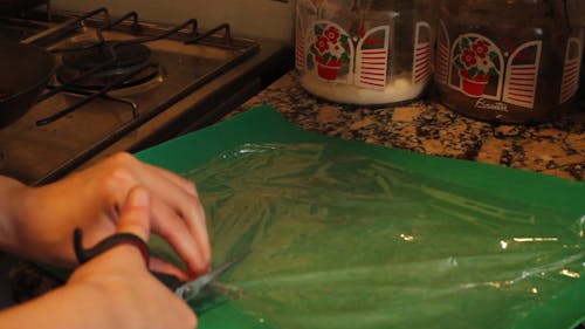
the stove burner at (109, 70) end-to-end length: 12.3cm
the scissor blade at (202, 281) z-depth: 86.5cm
